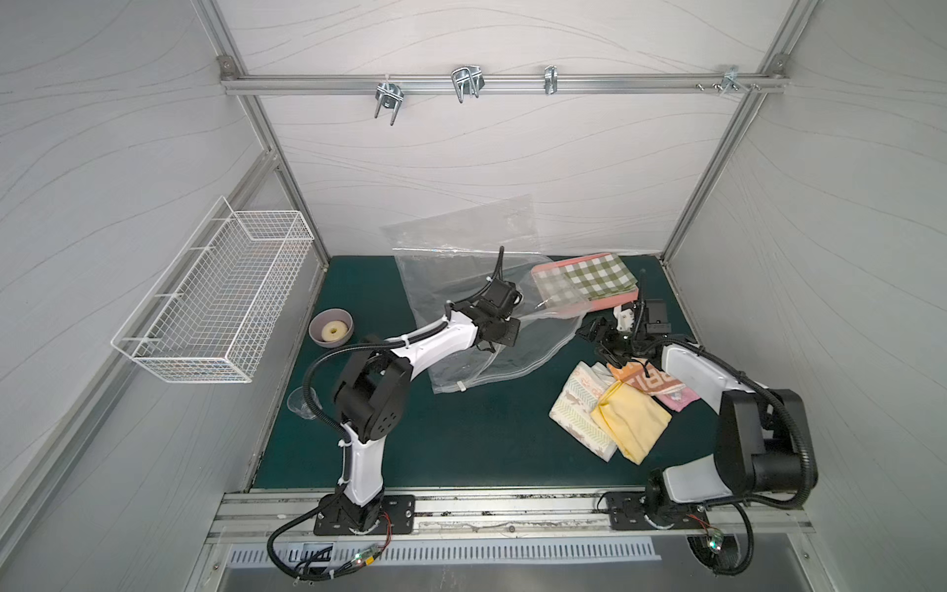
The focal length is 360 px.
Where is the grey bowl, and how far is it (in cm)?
(330, 329), 100.8 cm
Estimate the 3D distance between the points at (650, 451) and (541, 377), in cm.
29.3
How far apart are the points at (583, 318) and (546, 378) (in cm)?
17.9
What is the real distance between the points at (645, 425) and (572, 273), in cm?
51.2
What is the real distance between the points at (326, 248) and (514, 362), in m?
0.753
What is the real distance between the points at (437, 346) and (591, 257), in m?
0.797
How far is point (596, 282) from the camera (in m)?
1.171
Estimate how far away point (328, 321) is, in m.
1.011
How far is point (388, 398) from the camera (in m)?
0.493
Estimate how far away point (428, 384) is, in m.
0.888
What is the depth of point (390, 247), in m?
1.237
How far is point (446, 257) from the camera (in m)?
1.245
